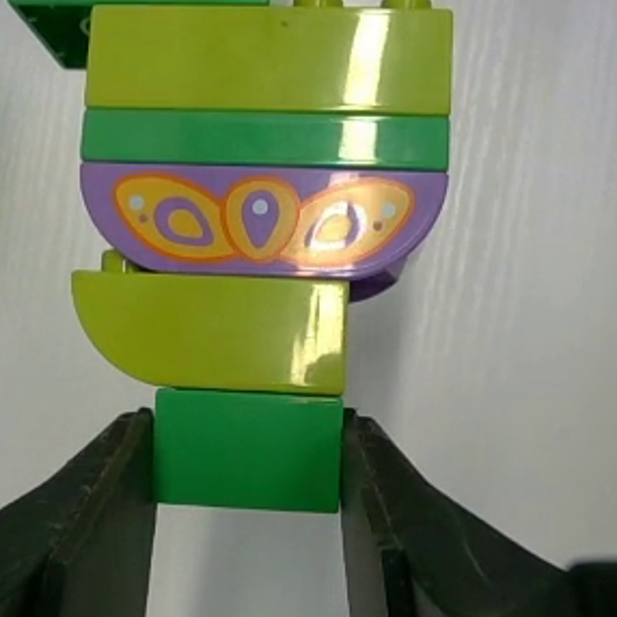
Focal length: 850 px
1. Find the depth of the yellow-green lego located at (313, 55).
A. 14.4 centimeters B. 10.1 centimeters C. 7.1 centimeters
A.
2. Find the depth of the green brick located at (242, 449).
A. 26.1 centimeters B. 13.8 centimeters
B.
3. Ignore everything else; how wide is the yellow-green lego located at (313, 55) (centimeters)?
1.8 centimeters
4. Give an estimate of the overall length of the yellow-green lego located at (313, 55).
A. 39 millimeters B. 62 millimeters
B.
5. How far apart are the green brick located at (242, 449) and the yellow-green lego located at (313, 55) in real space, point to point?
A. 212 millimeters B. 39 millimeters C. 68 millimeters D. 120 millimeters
C.
